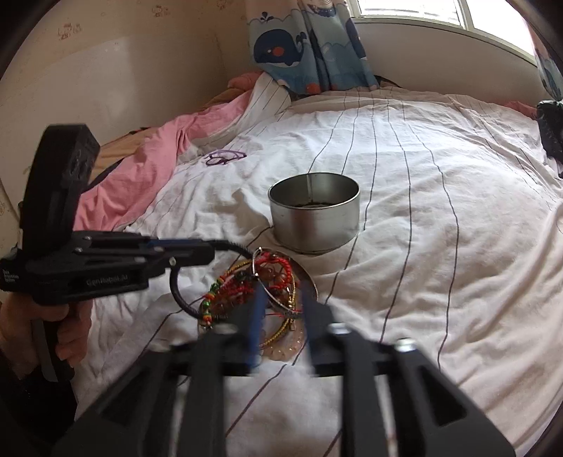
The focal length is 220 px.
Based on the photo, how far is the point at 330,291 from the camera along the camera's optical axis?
6.97 inches

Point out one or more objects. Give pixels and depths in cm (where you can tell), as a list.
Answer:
- black bracelet (183, 292)
- bracelets (284, 263)
- tin (315, 211): 18.6 cm

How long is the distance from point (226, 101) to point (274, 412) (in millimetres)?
962

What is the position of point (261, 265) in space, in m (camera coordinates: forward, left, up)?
(0.161, 0.016, -0.022)

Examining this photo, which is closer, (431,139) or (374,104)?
(431,139)

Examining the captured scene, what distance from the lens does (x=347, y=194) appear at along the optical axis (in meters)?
0.23

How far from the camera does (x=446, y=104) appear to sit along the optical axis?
50.5 centimetres

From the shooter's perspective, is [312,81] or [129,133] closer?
[129,133]

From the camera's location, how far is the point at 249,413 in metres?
0.09

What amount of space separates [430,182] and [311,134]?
1.163 feet

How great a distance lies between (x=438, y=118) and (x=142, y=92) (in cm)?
115.4

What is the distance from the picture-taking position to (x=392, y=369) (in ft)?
0.20

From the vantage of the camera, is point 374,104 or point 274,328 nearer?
point 274,328

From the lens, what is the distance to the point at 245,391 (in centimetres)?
10.5

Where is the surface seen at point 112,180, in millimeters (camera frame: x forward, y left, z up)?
(321, 337, 110)

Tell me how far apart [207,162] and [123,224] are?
278 mm

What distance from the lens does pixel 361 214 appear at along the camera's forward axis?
0.802 ft

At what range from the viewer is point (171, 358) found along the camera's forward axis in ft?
0.20
